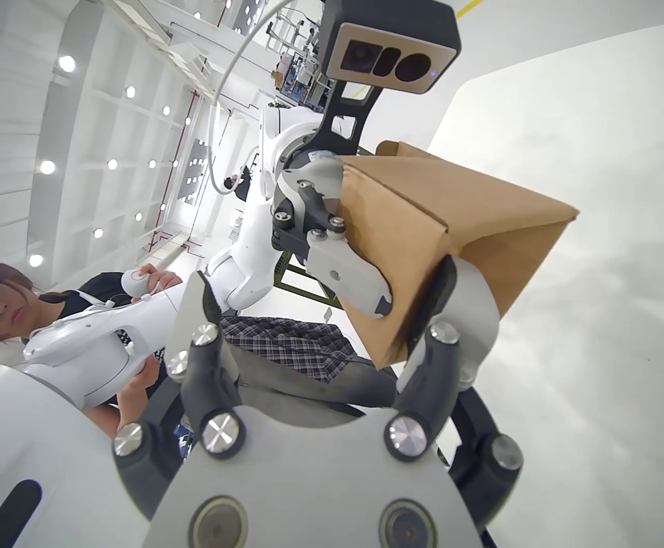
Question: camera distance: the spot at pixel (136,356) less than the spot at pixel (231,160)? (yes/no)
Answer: yes

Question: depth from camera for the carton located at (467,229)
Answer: 8.4 cm

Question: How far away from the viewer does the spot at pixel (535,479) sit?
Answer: 22.7 cm

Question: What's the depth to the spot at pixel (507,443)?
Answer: 6.3 cm

